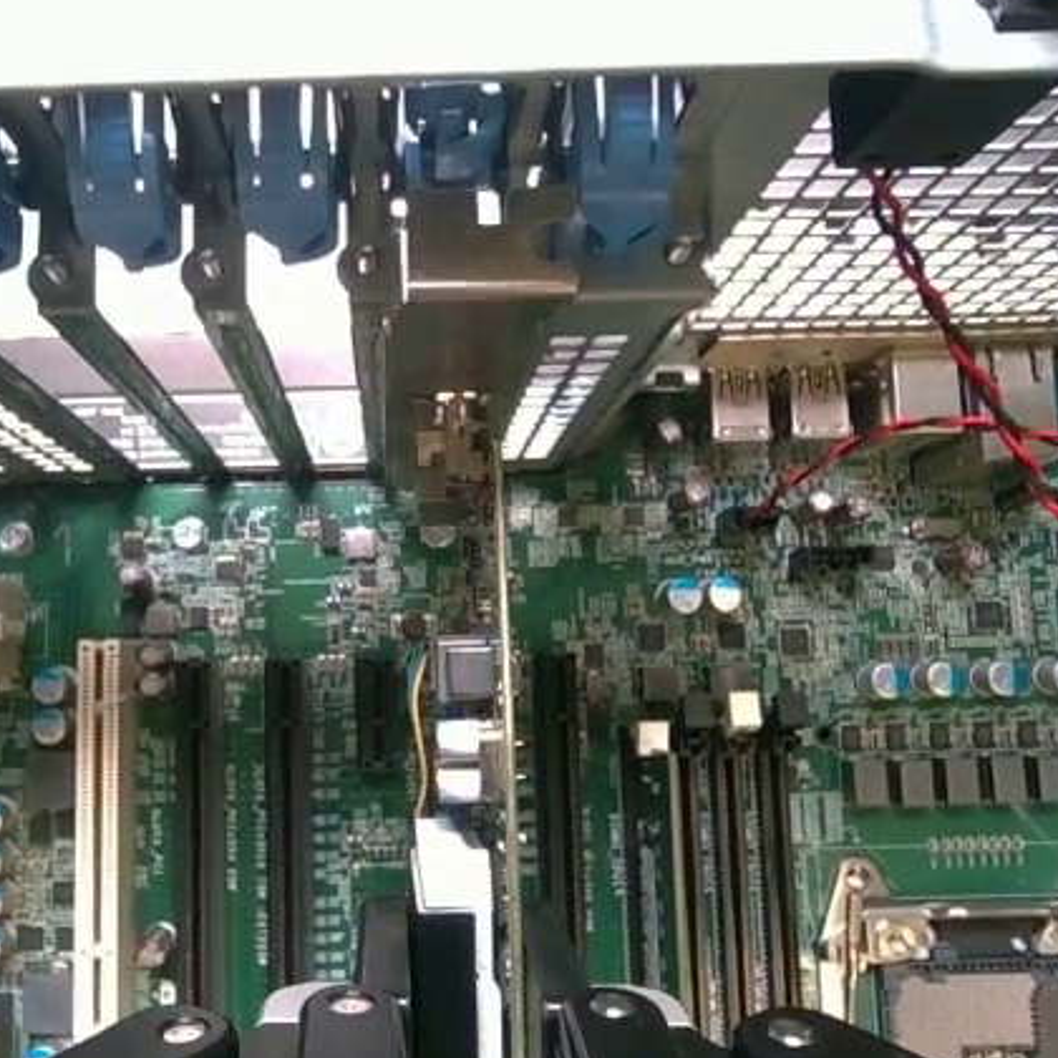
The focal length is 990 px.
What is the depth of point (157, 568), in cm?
23.4
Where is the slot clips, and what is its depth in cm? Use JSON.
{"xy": [122, 175], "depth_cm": 11.6}
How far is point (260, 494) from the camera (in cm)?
23.6
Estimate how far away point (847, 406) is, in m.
0.233
